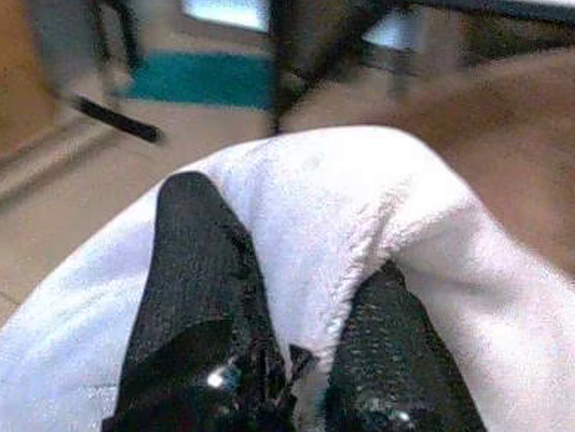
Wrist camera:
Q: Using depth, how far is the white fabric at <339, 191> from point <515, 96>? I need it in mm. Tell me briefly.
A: The distance of the white fabric at <339, 191> from point <515, 96> is about 384 mm.
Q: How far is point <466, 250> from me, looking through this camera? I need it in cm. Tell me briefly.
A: The estimated depth of point <466, 250> from the camera is 8.7 cm.
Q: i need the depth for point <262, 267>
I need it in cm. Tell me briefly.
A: In this image, the depth of point <262, 267> is roughly 7.3 cm.
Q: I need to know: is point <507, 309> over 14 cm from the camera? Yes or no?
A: no
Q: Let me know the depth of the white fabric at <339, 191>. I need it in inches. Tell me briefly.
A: The white fabric at <339, 191> is at a depth of 3.0 in.
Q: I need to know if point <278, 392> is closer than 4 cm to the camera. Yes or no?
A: no
